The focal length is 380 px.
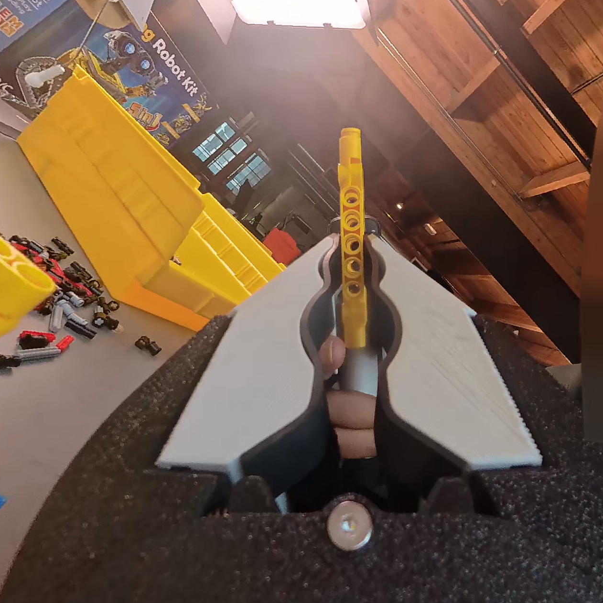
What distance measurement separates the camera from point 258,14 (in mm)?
685

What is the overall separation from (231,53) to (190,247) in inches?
16.22

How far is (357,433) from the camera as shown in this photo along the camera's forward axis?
234 millimetres

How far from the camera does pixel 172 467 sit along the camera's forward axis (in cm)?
6.9

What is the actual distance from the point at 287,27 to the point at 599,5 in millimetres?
2772

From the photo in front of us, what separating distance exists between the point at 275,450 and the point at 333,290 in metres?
0.060

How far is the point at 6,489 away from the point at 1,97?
22.78 inches

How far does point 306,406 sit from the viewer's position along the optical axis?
0.074 m

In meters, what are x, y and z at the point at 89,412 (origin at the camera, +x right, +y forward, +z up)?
(-0.097, 0.204, -0.052)

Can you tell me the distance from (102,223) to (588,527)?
14.65 inches

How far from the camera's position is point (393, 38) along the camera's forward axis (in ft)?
12.202

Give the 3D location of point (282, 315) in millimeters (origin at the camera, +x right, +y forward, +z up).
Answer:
(-4, 98, -3)

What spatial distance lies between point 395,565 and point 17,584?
4.9cm

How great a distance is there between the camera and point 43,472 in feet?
0.525

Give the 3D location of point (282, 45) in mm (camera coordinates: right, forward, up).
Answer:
(-29, 739, 498)

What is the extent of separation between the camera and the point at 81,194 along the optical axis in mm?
372

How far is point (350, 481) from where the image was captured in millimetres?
241

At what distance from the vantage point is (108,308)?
0.293 m
